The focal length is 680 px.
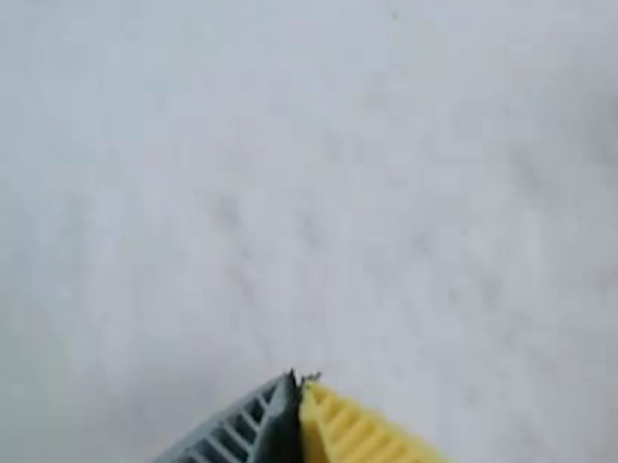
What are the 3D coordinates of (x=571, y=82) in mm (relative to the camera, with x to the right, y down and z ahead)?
(72, -41, 187)

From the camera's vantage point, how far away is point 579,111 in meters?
0.183

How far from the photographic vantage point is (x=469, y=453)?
0.494 feet

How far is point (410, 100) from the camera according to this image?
0.195 metres

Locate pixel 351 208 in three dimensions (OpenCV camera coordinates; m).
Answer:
(0.011, -0.006, 0.184)

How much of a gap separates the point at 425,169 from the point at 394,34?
4.8 cm

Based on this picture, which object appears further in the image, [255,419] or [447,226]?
[447,226]

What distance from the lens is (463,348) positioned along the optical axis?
0.528 ft

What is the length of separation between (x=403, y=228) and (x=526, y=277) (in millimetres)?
33

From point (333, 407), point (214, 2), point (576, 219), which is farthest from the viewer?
point (214, 2)

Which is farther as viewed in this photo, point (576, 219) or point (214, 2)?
point (214, 2)

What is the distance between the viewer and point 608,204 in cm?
16.9

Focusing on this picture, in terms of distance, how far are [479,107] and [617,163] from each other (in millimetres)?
39

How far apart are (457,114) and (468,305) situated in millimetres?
56

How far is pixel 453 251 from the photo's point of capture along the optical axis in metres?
0.172

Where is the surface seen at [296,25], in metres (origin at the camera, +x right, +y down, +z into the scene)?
(-0.004, -0.064, 0.217)

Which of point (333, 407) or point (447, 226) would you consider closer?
point (333, 407)

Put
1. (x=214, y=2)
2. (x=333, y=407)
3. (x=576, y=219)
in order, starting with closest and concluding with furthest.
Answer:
(x=333, y=407) → (x=576, y=219) → (x=214, y=2)

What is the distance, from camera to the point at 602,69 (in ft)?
0.616

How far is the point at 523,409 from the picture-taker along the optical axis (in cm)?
15.2

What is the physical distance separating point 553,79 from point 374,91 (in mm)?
50

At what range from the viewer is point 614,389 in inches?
5.91

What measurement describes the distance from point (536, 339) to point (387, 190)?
5.5 cm
